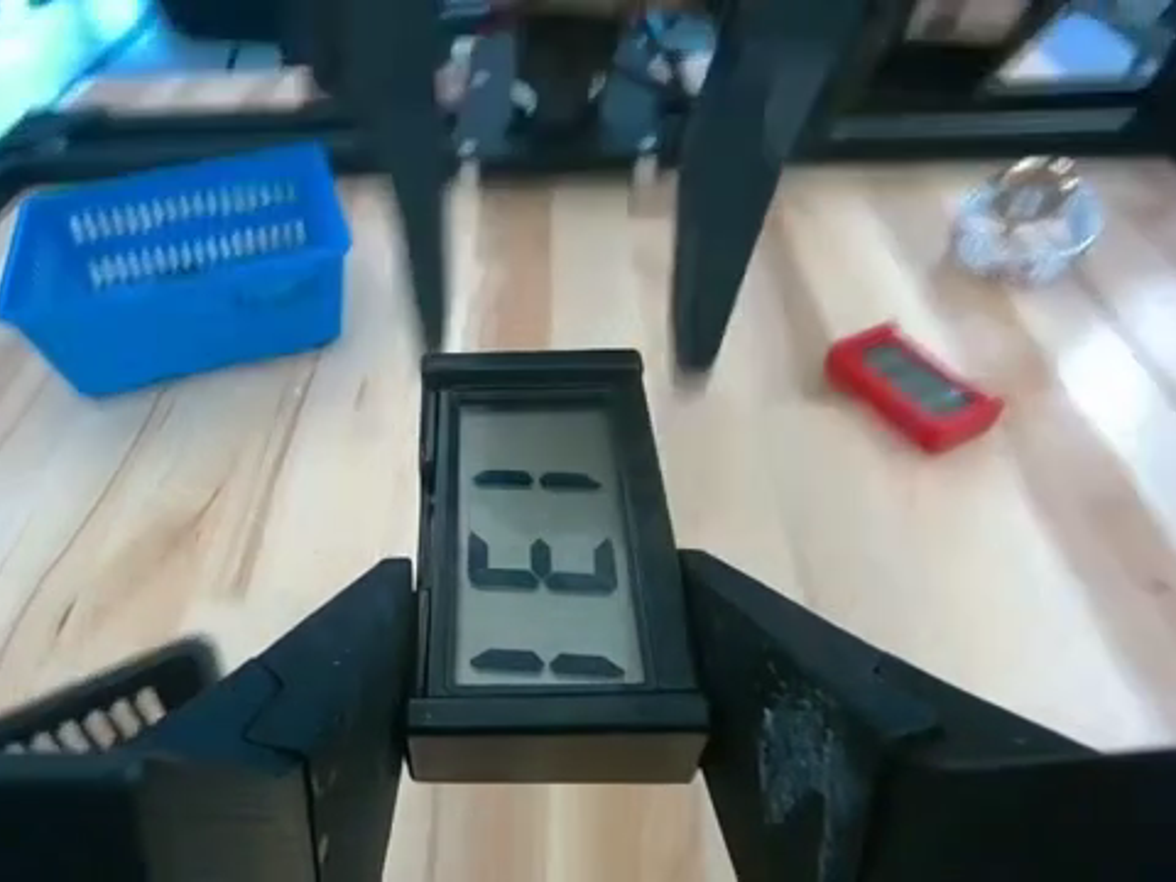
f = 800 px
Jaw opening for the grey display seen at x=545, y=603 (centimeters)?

2.2

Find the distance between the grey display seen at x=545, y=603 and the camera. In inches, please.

3.8

